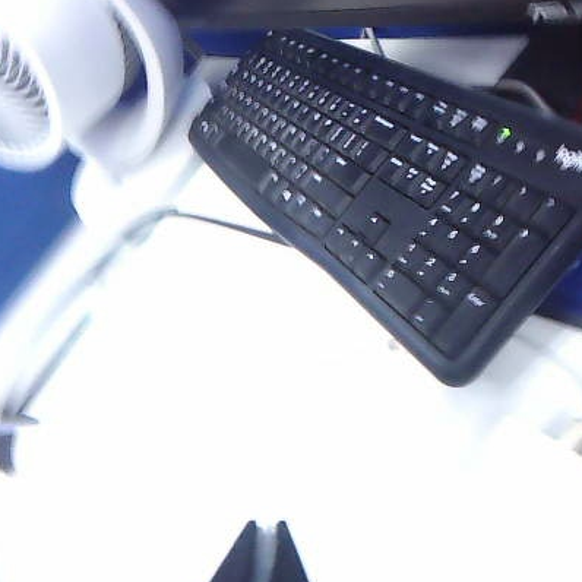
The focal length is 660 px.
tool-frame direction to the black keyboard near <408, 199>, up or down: down
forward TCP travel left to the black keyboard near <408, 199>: 306 millimetres
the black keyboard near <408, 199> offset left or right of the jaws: 52 millimetres to the right
